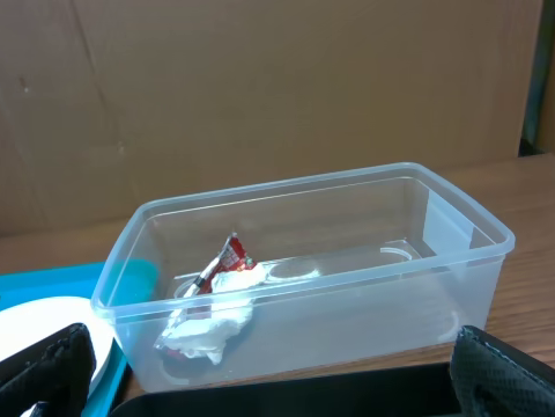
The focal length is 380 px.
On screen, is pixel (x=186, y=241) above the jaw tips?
yes
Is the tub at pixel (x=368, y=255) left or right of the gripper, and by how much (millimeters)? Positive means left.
-112
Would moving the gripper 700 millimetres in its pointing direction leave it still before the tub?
no
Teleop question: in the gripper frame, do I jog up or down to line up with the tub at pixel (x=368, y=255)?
down
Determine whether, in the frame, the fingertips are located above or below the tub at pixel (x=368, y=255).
below
